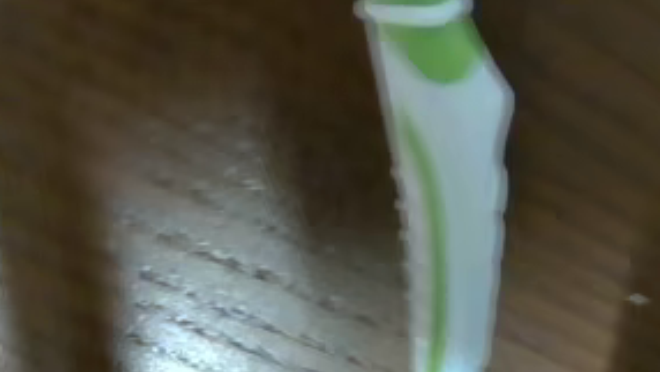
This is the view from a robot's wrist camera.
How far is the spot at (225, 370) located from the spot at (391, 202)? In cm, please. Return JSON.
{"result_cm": 3.1}
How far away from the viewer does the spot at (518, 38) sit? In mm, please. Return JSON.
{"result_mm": 79}
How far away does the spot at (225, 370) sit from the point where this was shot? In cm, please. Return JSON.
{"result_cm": 9.3}
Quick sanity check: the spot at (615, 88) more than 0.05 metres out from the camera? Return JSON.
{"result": true}
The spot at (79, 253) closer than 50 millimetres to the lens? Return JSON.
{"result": false}
